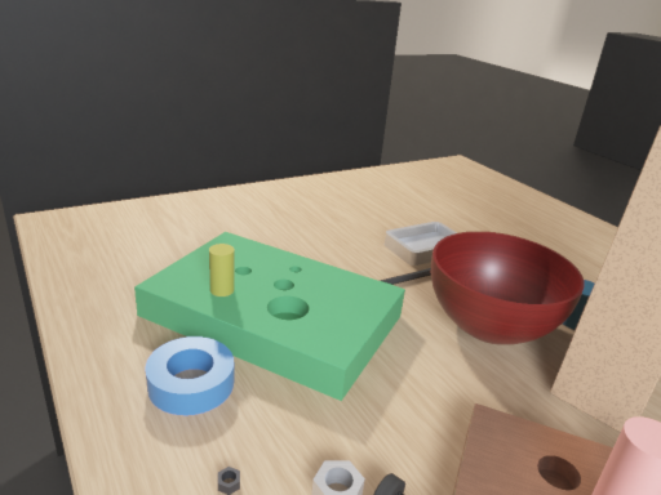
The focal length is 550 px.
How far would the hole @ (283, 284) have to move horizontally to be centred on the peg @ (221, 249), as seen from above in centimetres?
5
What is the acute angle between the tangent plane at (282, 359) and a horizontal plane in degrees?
90
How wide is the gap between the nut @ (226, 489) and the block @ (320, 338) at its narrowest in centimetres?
9
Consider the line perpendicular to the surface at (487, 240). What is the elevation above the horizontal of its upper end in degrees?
4
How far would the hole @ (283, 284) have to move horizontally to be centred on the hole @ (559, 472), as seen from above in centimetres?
24
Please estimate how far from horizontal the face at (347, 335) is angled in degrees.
0
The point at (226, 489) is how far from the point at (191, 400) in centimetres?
7
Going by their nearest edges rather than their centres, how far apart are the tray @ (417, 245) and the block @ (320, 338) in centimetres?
9
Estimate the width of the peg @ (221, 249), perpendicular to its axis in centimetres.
2
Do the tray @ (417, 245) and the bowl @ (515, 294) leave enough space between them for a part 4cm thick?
Yes.
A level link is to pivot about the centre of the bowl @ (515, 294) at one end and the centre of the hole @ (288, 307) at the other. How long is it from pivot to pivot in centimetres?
18
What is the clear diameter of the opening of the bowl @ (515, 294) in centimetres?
12
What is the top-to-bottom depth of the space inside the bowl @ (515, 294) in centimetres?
6
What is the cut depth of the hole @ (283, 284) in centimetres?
1
